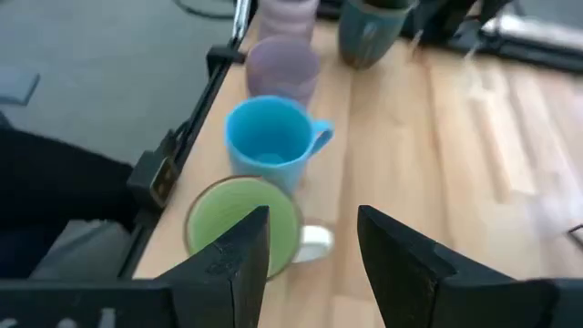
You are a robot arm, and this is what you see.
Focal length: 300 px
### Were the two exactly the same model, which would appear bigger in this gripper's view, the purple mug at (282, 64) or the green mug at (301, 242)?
the green mug

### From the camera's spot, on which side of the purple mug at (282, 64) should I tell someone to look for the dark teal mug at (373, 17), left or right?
right

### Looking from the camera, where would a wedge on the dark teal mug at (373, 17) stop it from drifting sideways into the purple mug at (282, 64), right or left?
left

